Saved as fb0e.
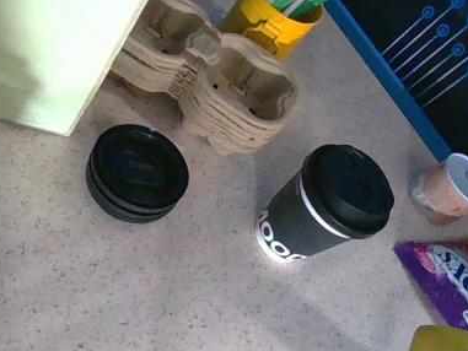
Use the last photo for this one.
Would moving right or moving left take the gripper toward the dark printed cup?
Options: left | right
right
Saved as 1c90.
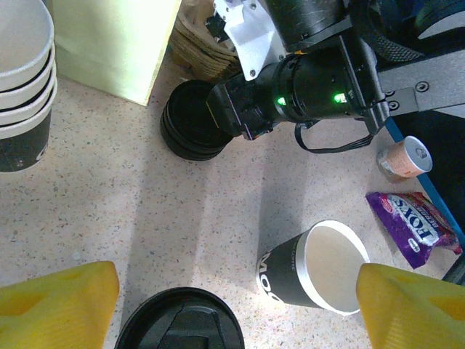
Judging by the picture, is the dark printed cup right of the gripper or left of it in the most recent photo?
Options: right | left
right
